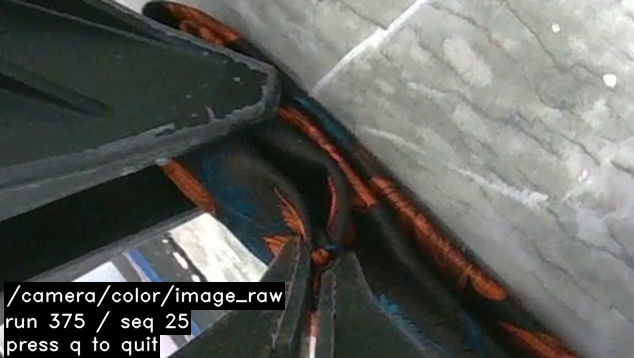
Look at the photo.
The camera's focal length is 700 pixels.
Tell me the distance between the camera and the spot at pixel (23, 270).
168 millimeters

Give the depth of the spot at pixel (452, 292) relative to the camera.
143 millimeters

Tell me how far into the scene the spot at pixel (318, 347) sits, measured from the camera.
91 millimeters

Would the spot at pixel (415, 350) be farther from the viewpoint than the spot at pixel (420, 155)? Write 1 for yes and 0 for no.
0

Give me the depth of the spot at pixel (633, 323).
114 millimeters

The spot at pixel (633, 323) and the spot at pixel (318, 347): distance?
58 millimeters

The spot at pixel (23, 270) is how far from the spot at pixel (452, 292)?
100 millimeters

